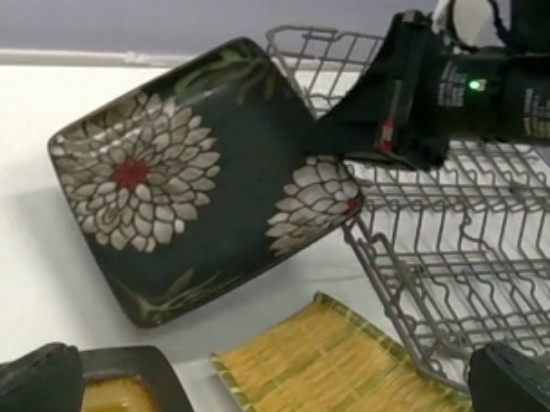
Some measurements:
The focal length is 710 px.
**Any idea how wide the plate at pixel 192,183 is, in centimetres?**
18.7 centimetres

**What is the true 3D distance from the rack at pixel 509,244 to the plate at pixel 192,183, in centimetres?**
40.2 centimetres

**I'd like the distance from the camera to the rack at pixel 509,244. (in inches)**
30.4 inches

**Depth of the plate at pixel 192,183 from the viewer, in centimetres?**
51.0 centimetres

